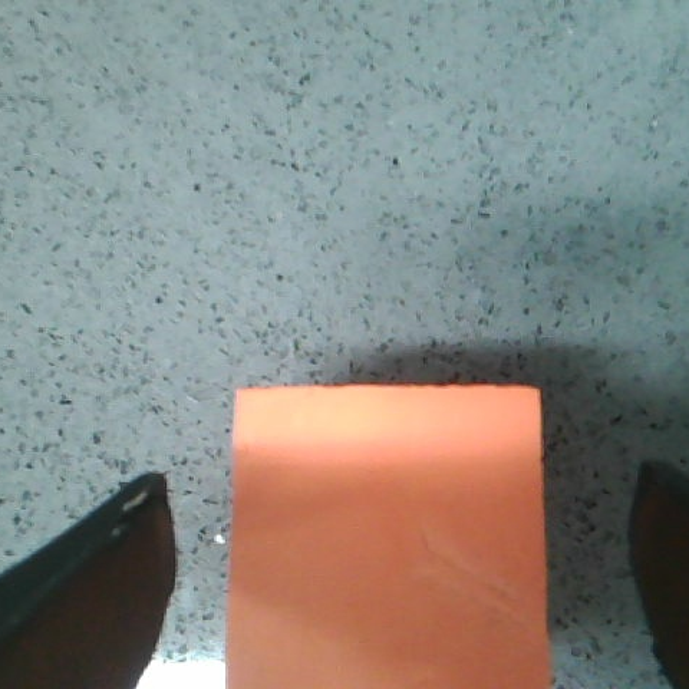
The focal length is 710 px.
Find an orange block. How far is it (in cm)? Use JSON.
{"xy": [386, 566], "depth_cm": 13.0}
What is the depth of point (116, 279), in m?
0.208
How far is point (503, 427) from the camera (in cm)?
13.6
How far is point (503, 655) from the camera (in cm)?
12.7
